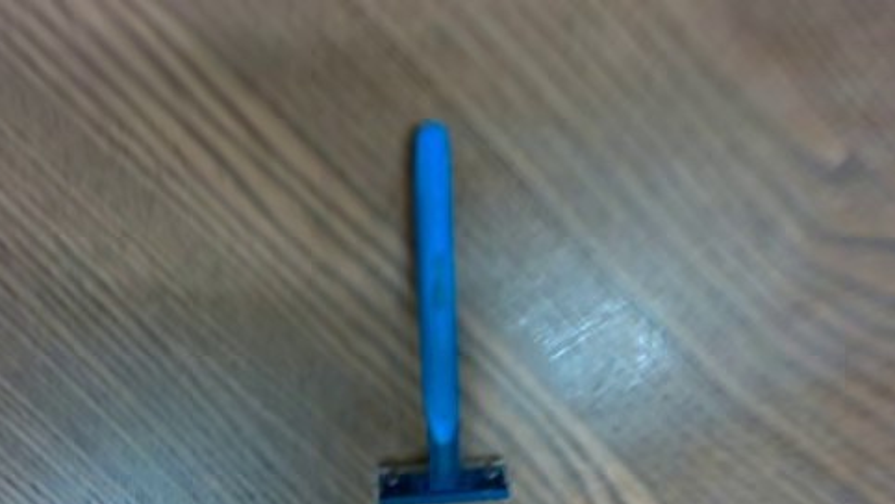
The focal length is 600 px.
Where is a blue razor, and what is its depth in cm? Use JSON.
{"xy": [449, 480], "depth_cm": 17.9}
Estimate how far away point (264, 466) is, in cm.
19.0
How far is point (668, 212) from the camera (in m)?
0.189
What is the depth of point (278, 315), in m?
0.184
